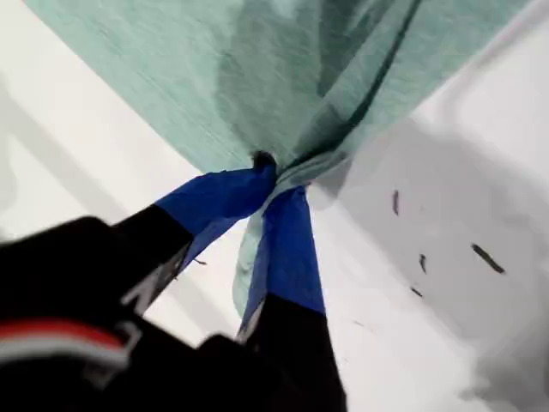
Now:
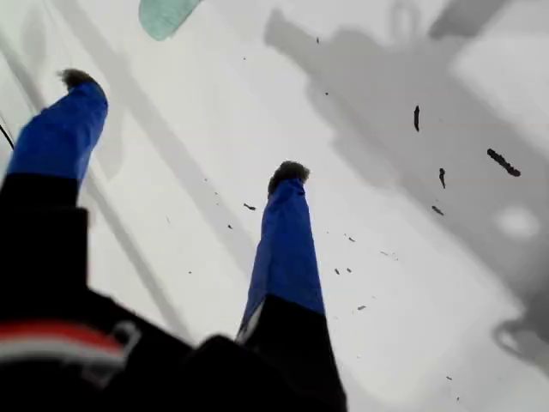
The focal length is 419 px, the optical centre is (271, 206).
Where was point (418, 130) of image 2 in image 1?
[398, 220]
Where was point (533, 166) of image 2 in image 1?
[517, 265]
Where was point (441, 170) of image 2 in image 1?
[421, 256]
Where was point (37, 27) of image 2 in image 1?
out of view
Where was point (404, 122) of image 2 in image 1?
[383, 211]
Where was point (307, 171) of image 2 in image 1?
hidden
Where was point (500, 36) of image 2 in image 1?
[494, 146]
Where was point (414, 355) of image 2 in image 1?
[386, 402]
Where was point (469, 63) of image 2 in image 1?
[458, 166]
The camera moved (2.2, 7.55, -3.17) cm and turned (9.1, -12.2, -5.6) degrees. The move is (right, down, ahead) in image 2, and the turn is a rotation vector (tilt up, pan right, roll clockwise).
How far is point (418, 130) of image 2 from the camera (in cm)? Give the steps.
Match in image 1: (398, 220)
Lens distortion: small
Corrected for the turn = (398, 220) rotated by (-9.1, 12.2, 5.6) degrees = (502, 311)
Shift in y = 311 - 130 = 181 px
Pixels from centre = 311 - 206 = 105 px
Depth = (focal length × move down - pixels from centre × move ahead) / shift = (419 × 7.55 - 105 × (-3.17)) / 181 = (3163.45 - (-332.85)) / 181 = 3496.3 / 181 = 19.3 cm
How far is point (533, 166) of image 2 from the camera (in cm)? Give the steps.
Match in image 1: (517, 265)
Lens distortion: small
Corrected for the turn = (517, 265) rotated by (-9.1, 12.2, 5.6) degrees = (660, 387)
Shift in y = 387 - 166 = 221 px
Pixels from centre = 387 - 206 = 181 px
Depth = (focal length × move down - pixels from centre × move ahead) / shift = (419 × 7.55 - 181 × (-3.17)) / 221 = (3163.45 - (-573.77)) / 221 = 3737.22 / 221 = 16.9 cm
